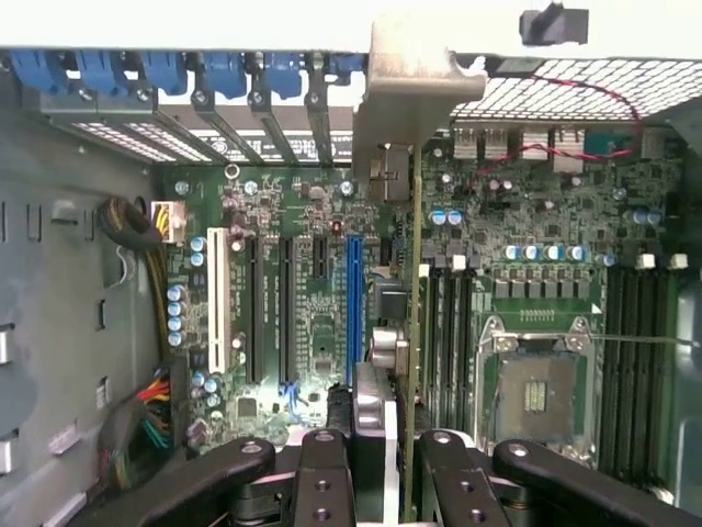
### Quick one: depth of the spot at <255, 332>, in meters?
about 0.264 m

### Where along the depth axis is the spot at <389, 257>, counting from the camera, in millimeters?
about 265 mm

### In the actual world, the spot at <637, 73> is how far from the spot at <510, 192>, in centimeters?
about 10.9 cm

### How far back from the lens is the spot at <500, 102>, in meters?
about 0.202 m

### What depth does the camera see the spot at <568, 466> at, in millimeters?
about 92 mm

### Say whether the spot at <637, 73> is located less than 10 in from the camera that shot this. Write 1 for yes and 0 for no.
1

